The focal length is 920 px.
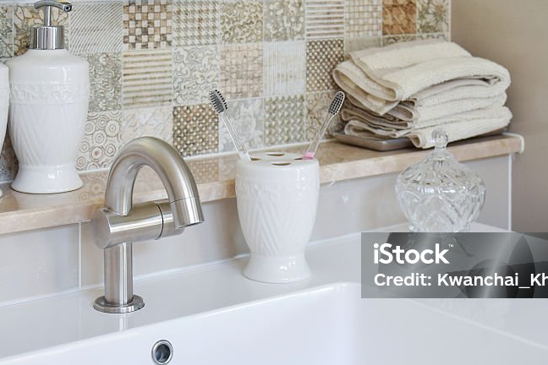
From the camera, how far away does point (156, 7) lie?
1.30 m

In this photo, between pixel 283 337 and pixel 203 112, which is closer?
pixel 283 337

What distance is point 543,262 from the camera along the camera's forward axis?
1390 mm

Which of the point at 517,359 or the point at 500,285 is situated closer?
the point at 517,359

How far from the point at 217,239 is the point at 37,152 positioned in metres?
0.28

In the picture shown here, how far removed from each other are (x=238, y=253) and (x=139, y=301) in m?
0.22

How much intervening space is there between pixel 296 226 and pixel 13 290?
1.18ft

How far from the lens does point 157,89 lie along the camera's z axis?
1.32 m

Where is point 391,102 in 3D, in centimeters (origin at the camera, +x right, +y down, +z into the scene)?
(18, -12, 141)

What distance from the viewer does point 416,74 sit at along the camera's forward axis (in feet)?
4.63

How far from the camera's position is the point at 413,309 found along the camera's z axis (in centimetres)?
115

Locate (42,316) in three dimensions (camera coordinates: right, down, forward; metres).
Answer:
(-0.27, 0.16, 1.08)

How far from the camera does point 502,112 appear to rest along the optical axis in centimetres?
153

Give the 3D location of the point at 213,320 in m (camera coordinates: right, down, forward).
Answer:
(-0.07, 0.16, 1.10)

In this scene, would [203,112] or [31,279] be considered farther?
[203,112]

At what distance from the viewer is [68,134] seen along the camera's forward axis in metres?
1.15

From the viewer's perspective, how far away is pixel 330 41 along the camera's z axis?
1.50 meters

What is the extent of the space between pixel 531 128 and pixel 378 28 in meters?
0.31

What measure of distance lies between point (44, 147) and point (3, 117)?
0.22 feet

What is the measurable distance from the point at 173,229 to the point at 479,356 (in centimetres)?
39

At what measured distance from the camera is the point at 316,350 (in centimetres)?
118
